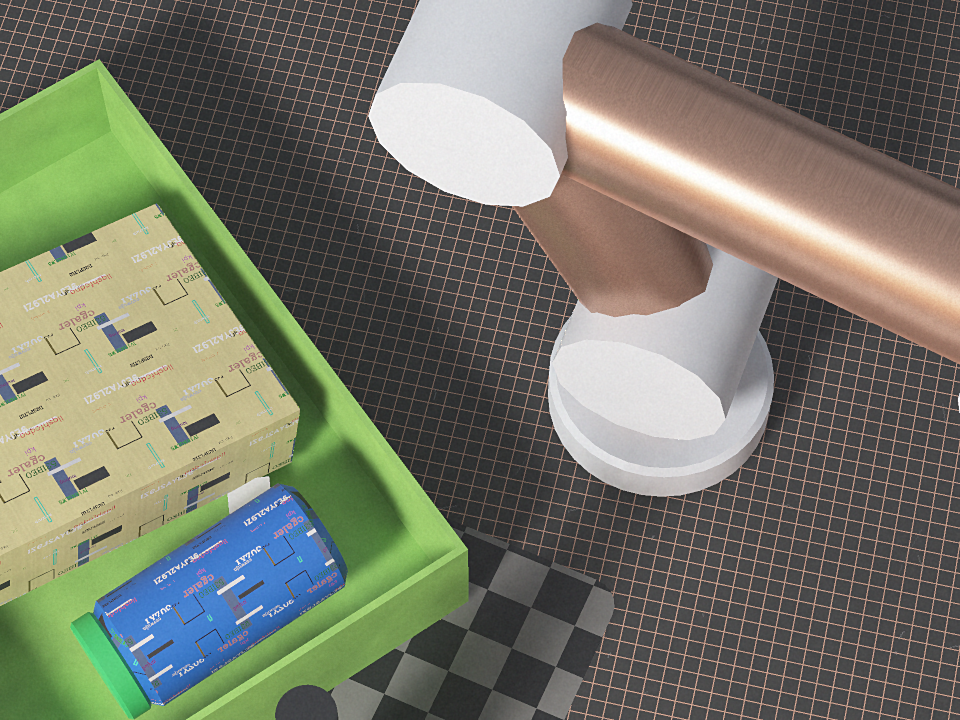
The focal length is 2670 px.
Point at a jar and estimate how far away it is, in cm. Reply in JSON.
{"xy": [211, 600], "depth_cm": 147.7}
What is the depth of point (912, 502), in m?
1.587
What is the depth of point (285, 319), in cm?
155.9
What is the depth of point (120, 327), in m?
1.546
